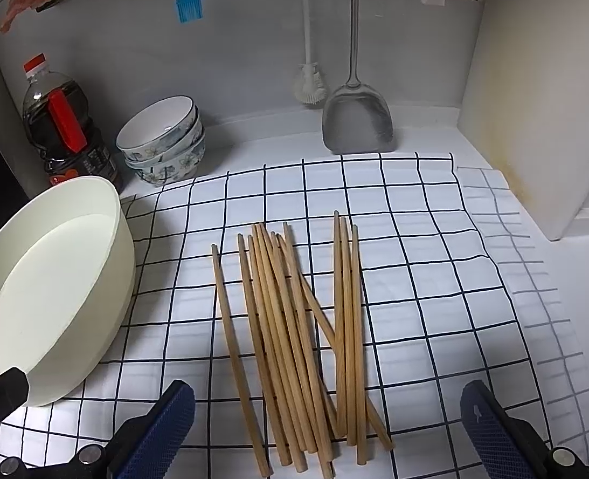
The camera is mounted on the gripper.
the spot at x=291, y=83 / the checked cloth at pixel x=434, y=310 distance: 14.3 in
